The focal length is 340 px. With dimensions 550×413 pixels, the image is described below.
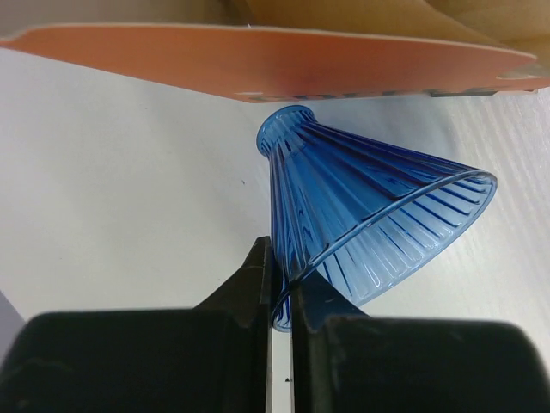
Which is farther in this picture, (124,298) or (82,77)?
(124,298)

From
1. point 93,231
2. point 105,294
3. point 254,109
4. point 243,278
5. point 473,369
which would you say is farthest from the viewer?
point 105,294

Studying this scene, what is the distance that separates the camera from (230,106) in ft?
0.599

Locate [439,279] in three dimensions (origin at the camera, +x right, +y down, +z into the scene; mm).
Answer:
(89, 40, 186)

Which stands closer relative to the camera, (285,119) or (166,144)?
(285,119)

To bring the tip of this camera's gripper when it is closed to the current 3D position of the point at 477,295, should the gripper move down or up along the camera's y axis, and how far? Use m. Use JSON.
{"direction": "down", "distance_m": 0.030}

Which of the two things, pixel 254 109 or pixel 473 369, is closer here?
pixel 473 369

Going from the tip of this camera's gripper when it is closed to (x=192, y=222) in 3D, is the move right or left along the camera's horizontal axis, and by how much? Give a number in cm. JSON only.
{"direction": "left", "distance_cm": 5.7}

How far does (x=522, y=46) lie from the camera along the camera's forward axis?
132 millimetres

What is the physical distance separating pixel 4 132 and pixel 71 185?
60 mm

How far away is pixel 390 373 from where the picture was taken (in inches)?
1.18

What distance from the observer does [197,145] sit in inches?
7.75

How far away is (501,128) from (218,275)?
182 mm

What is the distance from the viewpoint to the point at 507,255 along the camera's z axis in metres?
0.172

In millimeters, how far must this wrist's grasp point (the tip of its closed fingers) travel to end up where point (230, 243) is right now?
74

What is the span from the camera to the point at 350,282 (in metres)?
0.152

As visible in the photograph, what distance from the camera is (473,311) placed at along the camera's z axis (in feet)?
0.615

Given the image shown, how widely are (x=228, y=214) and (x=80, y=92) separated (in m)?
0.118

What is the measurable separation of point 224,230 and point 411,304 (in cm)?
12.1

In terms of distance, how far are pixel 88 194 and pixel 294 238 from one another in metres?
0.184

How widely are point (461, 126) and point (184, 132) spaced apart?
0.481ft

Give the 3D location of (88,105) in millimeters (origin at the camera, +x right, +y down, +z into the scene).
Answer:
(-119, -63, 207)

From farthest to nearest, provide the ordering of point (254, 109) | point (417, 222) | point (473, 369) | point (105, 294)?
point (105, 294), point (254, 109), point (417, 222), point (473, 369)

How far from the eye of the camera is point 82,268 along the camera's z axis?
10.30 inches

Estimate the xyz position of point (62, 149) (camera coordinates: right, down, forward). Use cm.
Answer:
(-14.7, -3.9, 22.5)

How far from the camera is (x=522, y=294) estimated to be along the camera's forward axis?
6.95 inches

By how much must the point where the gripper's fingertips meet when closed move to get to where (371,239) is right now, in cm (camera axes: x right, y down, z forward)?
(4.1, -0.4, 0.3)
